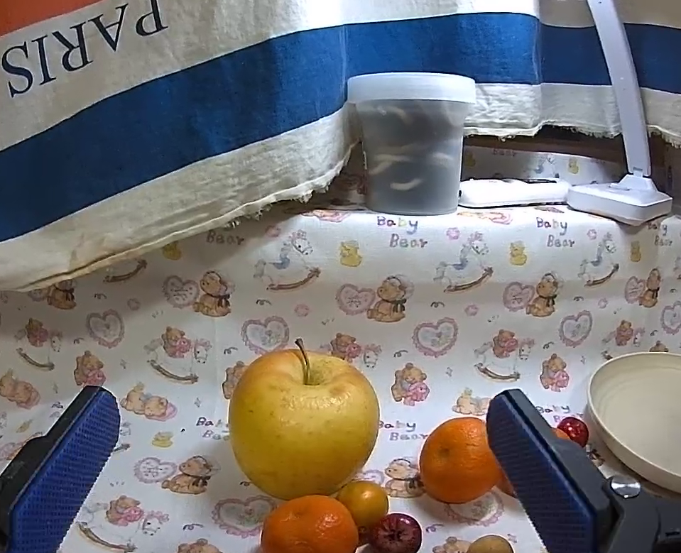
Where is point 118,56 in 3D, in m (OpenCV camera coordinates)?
(-0.145, -0.147, 0.235)

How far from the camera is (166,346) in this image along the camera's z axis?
32.0 cm

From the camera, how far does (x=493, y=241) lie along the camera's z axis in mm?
320

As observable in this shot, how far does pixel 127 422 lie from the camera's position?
290mm

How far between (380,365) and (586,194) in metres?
0.241

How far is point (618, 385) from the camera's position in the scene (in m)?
0.315

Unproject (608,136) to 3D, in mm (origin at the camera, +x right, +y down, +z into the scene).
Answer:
(285, -142, 379)

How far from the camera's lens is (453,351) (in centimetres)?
34.1

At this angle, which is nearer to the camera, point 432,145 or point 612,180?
point 432,145

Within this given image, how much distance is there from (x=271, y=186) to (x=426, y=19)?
0.220 m

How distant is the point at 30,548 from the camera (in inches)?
2.09

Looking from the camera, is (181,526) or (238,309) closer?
(181,526)

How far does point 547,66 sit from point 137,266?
443 millimetres

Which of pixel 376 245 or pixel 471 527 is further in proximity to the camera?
pixel 376 245

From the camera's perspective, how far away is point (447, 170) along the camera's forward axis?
323mm

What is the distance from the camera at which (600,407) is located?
29.1 cm

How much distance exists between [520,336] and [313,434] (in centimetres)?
21.2

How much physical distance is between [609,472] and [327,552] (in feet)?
0.653

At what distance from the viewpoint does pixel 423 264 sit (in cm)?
31.8

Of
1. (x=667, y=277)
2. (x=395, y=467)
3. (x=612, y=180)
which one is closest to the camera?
(x=395, y=467)

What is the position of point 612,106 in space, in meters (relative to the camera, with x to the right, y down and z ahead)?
(0.280, -0.167, 0.355)

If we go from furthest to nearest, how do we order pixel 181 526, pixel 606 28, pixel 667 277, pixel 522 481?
pixel 667 277 → pixel 606 28 → pixel 181 526 → pixel 522 481

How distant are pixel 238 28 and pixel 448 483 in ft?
0.993
